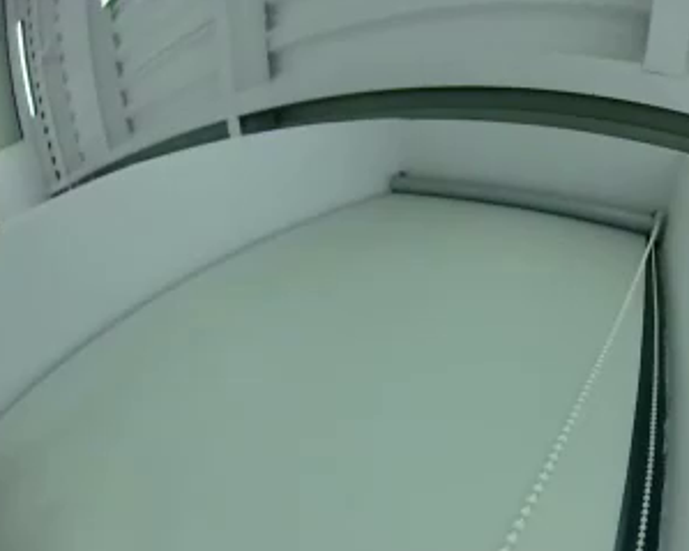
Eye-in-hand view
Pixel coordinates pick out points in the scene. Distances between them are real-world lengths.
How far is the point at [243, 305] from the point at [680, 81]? ~111.0 centimetres
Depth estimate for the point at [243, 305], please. It's roughly 58.8 centimetres from the lens.
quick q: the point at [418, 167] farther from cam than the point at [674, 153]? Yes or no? Yes
